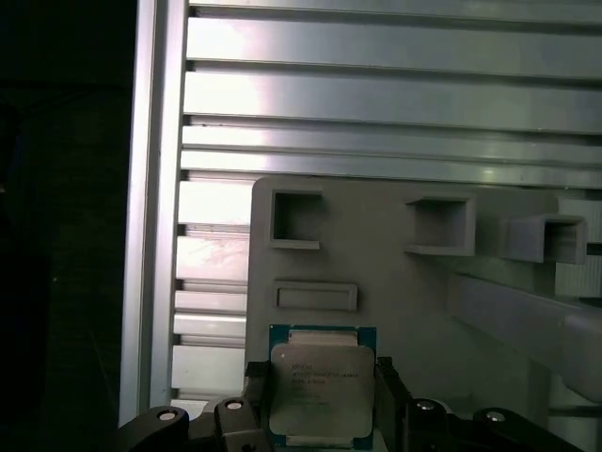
farther from camera: the spot at [91, 413] than the cpu at [321, 382]? Answer in JSON.
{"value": true}
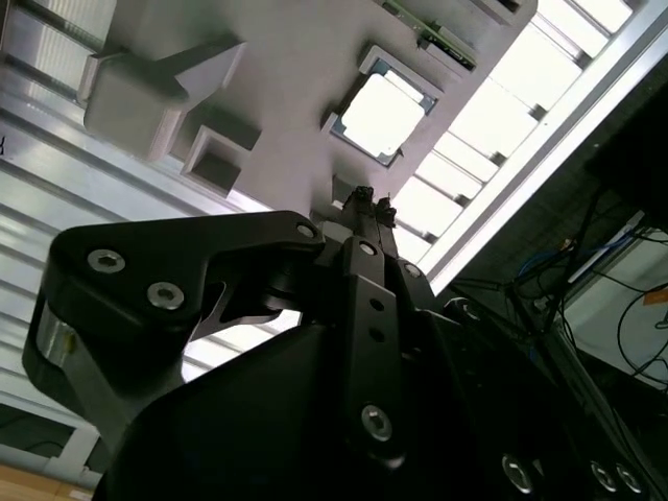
farther from camera: the cpu at [380, 114] than the spot at [300, 348]? Answer in JSON.
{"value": true}
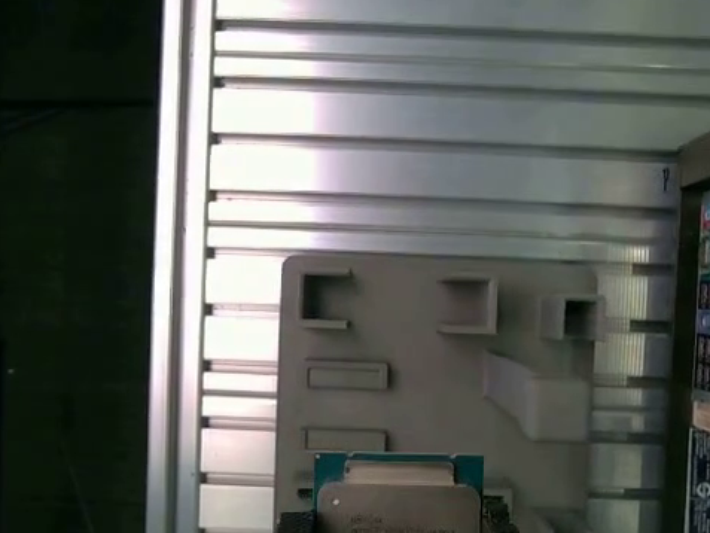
farther from camera: the slatted metal table at [424, 119] than the spot at [30, 268]? Answer in JSON.
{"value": false}
